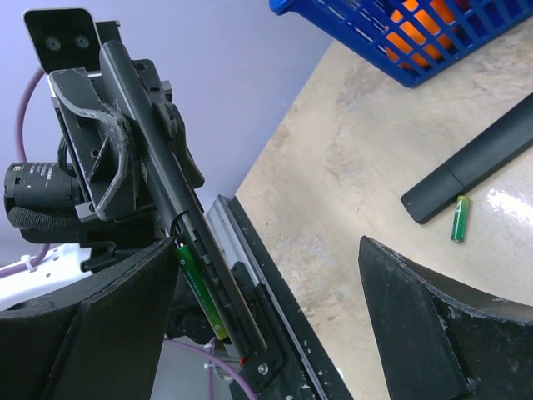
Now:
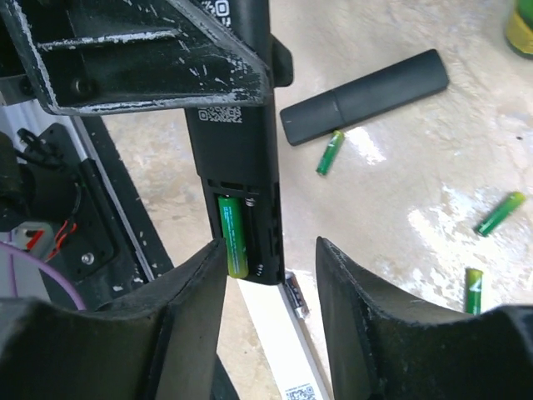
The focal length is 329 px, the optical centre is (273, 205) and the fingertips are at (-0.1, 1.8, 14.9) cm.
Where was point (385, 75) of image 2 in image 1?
[492, 133]
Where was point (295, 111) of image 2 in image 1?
[413, 192]
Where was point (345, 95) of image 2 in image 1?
[457, 163]
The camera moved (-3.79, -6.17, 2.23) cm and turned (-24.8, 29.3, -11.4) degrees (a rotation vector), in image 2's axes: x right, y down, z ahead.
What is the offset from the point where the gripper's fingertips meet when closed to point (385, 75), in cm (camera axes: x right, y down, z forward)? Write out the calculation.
Match in image 1: (492, 133)
Lens distortion: small
Corrected for the turn = (492, 133) rotated by (24.8, -29.3, 11.4) degrees = (337, 20)
Parallax in y = 20 - 75 = -55 px
Pixels from centre = 20 - 205 = -185 px
Depth = (focal length * move down - pixels from centre * move ahead) / parallax = (329 * (-6.17) - (-185) * 2.23) / (-55) = (-2029.93 - (-412.55)) / (-55) = -1617.38 / (-55) = 29.4 cm
Right of the camera: about 10.2 cm
Down from the camera: about -11.7 cm
From the fingertips = (right, down, depth) - fingertips = (10.2, -11.7, 29.4) - (-0.1, 1.8, 14.9) = (10.3, -13.5, 14.5) cm
Is that point where the fingertips would close? no
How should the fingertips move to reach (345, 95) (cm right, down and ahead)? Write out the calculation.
Match in image 1: (457, 163)
Lens distortion: small
Corrected for the turn = (457, 163) rotated by (24.8, -29.3, 11.4) degrees = (301, 39)
Parallax in y = 39 - 95 = -56 px
Pixels from centre = 39 - 205 = -166 px
Depth = (focal length * move down - pixels from centre * move ahead) / parallax = (329 * (-6.17) - (-166) * 2.23) / (-56) = (-2029.93 - (-370.18)) / (-56) = -1659.75 / (-56) = 29.6 cm
Right of the camera = (x - centre x) * depth / focal length = (345 - 273) * 29.6 / 329 = 6.5 cm
Down from the camera = (y - centre y) * depth / focal length = (95 - 205) * 29.6 / 329 = -9.9 cm
From the fingertips = (right, down, depth) - fingertips = (6.5, -9.9, 29.6) - (-0.1, 1.8, 14.9) = (6.6, -11.7, 14.7) cm
Is that point where the fingertips would close? no
